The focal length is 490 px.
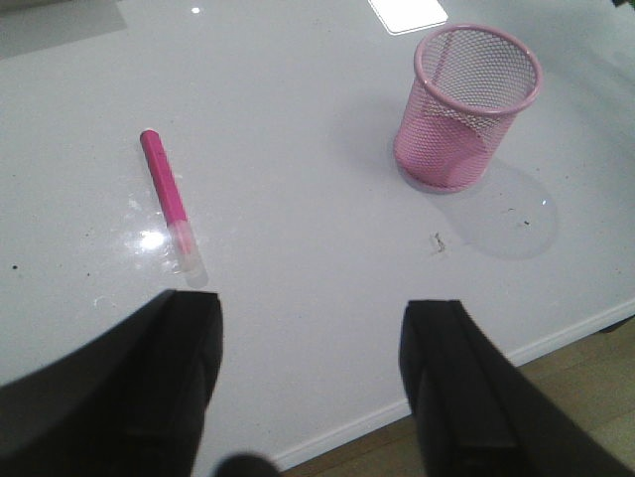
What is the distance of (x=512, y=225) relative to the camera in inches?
15.34

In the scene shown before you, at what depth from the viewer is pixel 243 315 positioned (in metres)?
0.342

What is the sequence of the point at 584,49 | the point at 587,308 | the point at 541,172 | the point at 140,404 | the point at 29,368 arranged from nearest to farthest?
the point at 140,404 → the point at 29,368 → the point at 587,308 → the point at 541,172 → the point at 584,49

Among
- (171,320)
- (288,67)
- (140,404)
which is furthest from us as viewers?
(288,67)

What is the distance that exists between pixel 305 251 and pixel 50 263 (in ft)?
0.607

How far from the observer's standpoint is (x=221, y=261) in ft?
1.189

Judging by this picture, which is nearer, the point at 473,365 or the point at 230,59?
the point at 473,365

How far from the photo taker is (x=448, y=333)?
9.8cm

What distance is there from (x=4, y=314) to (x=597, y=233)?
44.3 cm

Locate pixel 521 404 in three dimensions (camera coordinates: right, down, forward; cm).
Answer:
(3.3, 3.0, 7.9)

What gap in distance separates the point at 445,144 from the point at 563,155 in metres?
0.139

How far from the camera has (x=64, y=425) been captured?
6.7 centimetres

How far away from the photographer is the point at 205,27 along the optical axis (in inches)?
19.35

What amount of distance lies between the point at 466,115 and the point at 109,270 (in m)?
0.273

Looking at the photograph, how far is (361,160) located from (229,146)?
0.114 meters

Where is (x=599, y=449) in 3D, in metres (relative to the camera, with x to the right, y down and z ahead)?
(0.040, 0.033, 0.070)

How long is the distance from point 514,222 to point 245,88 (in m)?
0.263

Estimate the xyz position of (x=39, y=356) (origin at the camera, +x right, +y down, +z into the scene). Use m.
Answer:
(-0.183, 0.092, 0.322)

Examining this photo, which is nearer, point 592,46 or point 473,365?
point 473,365

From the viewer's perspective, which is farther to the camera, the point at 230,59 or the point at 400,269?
the point at 230,59

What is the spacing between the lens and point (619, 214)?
400 mm

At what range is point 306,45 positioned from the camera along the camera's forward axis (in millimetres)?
485

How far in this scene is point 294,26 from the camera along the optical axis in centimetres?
49.8
